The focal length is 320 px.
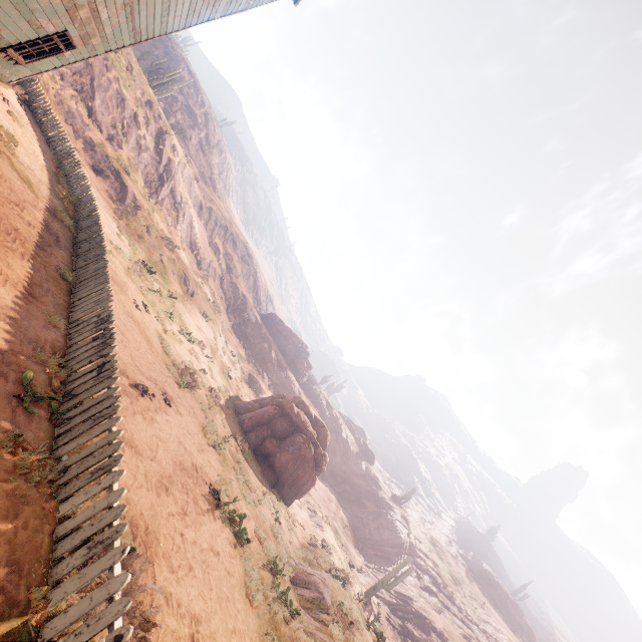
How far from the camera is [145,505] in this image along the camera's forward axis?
5.84 meters

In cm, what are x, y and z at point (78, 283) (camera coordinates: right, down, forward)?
(-675, -105, 895)

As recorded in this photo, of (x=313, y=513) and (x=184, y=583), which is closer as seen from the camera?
(x=184, y=583)

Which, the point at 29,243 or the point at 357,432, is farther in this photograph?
the point at 357,432

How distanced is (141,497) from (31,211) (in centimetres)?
863

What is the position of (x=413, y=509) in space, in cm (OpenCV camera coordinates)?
(1879, 3809, 6500)

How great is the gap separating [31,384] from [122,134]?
2959cm

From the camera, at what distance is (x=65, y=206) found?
12.3 meters

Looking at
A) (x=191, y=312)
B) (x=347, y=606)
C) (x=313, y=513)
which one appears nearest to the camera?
(x=347, y=606)

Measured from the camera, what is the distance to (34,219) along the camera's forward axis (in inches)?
353

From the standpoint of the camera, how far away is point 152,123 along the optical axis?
32.0m

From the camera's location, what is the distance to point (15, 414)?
4562mm

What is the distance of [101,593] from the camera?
3.17 m

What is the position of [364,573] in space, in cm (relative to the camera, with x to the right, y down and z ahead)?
(476, 2751, 3500)

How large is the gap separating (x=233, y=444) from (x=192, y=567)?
11.1 m

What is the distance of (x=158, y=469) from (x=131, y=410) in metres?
1.50

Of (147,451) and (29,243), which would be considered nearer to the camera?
(147,451)

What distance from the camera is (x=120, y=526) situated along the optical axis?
3.63 meters

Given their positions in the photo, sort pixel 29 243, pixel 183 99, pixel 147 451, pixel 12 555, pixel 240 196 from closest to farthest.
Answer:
pixel 12 555 → pixel 147 451 → pixel 29 243 → pixel 183 99 → pixel 240 196

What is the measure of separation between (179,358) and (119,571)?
44.3ft

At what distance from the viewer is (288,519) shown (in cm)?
1947

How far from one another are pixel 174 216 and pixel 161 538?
33.8 m

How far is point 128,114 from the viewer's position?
91.0 feet
